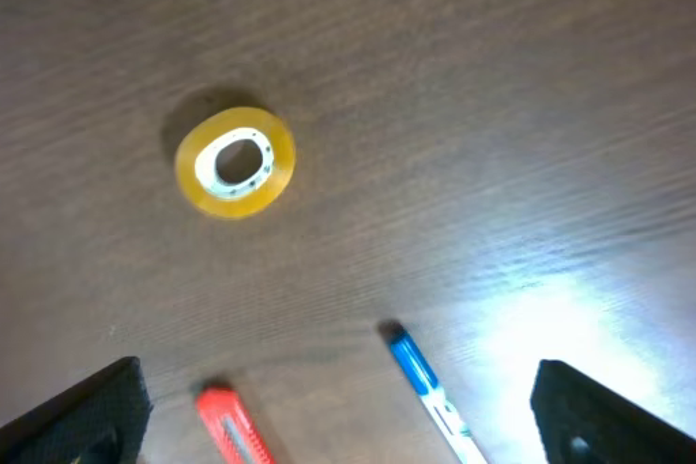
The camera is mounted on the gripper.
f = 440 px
In this image, is the yellow tape roll narrower than 3 cm?
no
For my depth test, please say which of the marker at (x=406, y=353) and the yellow tape roll is the farther object.
marker
Work out how far the red utility knife is from the camera's viewpoint. (in centimetres) Round it.
26
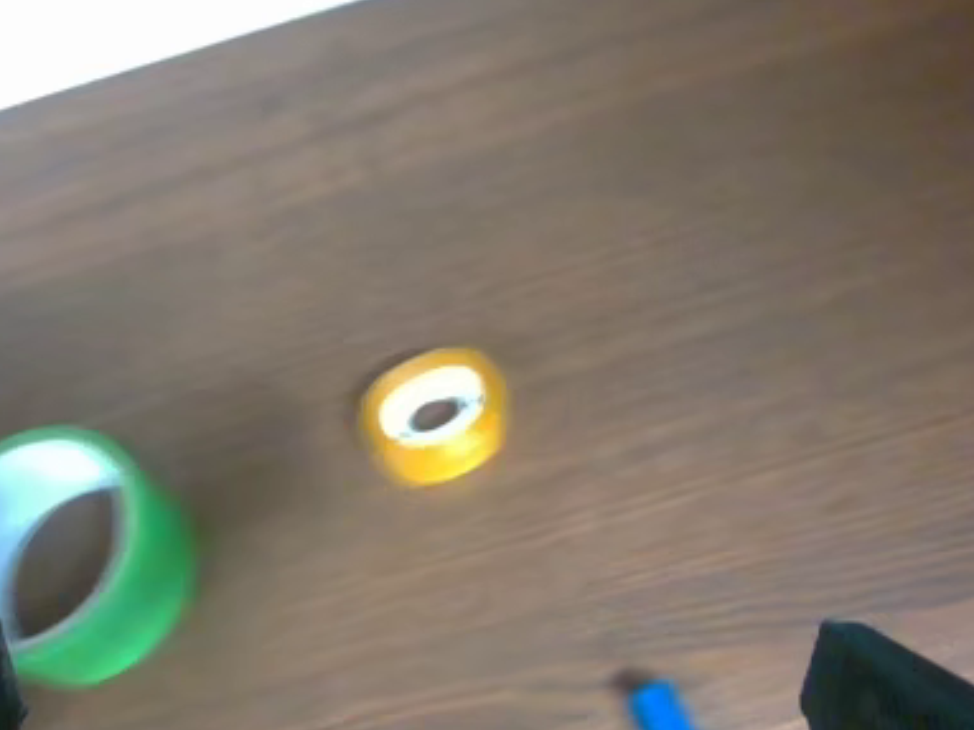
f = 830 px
In this image, is the small yellow tape roll at (x=438, y=400) narrower than 3 cm?
no
Work out how far the small yellow tape roll at (x=438, y=400) is from the camera's viewpoint. (in centimetres) Round it.
36
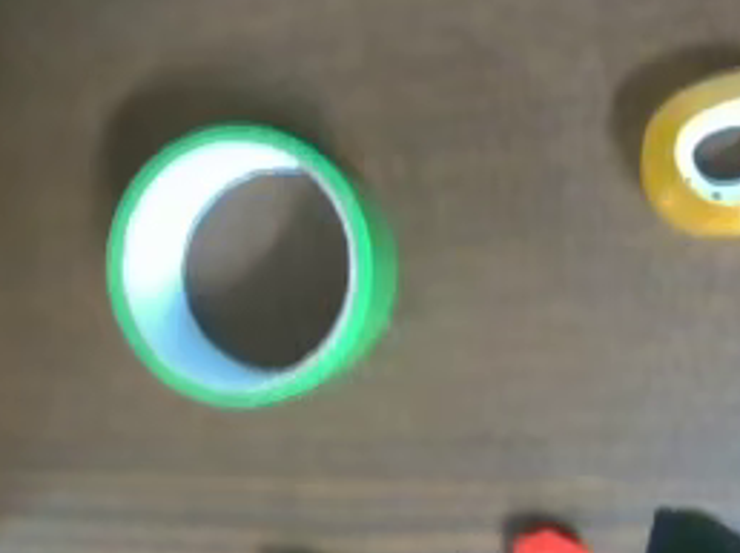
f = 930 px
In this image, is the green tape roll narrower than 20 cm?
yes
Work out how far the green tape roll is from the camera's viewpoint. (in centimetres) Round it.
32
